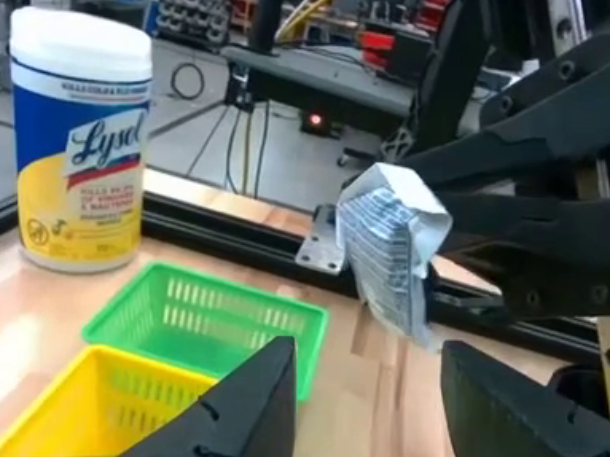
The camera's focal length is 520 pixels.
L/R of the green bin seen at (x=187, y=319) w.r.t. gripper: Left
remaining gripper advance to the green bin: 299 millimetres
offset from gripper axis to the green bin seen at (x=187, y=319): 130 millimetres to the left, 131 millimetres down
